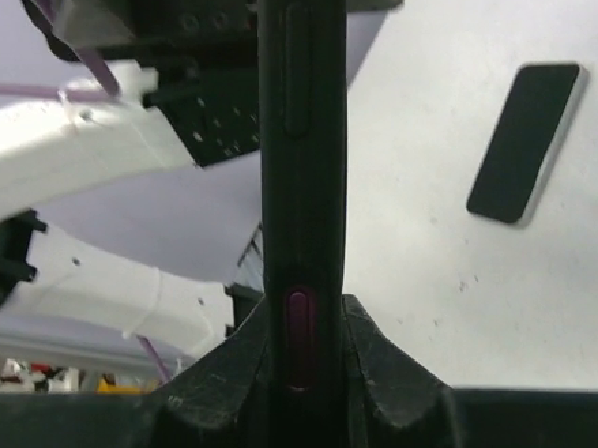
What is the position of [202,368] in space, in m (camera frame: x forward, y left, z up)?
(0.089, 0.016, -0.024)

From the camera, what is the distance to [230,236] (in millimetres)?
856

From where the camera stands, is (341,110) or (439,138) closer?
(341,110)

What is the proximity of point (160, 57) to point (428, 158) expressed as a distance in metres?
0.360

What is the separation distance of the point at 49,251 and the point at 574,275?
1.338ft

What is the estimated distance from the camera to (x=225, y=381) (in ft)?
0.270

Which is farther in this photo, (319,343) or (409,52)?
(409,52)

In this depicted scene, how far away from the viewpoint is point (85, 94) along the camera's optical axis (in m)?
0.316

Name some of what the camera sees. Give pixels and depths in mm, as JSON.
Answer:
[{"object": "cased phone", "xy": [299, 184], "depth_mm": 78}]

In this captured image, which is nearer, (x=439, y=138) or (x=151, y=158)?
(x=151, y=158)

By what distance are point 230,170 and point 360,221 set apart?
251mm

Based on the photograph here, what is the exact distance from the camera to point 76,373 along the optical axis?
146.6 centimetres

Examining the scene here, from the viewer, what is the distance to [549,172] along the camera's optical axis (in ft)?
1.420

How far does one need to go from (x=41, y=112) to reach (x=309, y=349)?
299mm

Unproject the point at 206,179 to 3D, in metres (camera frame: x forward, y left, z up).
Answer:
(0.795, 0.135, 0.065)

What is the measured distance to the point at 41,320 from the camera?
2.531ft

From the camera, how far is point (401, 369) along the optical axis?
87 mm

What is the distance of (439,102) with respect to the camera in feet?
1.898
